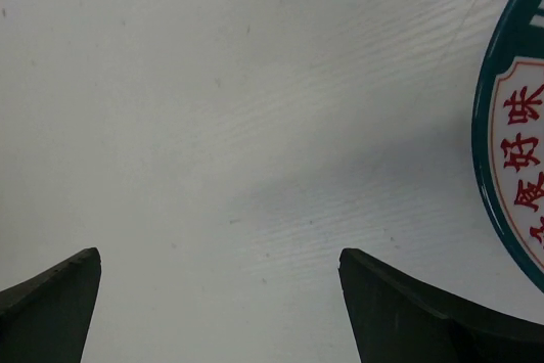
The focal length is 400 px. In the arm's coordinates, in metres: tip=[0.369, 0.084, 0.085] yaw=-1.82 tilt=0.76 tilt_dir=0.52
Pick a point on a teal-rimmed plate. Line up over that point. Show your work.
Teal-rimmed plate: at (514, 166)
Going straight down, the gripper lands at: (313, 194)
Error right in the image ≈ 0.087 m
Error up in the image ≈ 0.030 m
Image right, in the arm's axes = (cos(yaw), sin(yaw)) = (cos(-1.82), sin(-1.82)) = (-0.247, -0.969)
Image up, in the arm's axes = (-sin(yaw), cos(yaw)) = (0.969, -0.247)
Move = error right × image right + error up × image up = 0.087 × (-0.247, -0.969) + 0.030 × (0.969, -0.247) = (0.008, -0.092) m
Target = tip + move = (0.369, 0.084) + (0.008, -0.092) = (0.377, -0.008) m
Length of the move = √(0.008² + (-0.092)²) = 0.092 m
Lined up to begin with (within 0.02 m)? 0.092 ≥ 0.02, so no
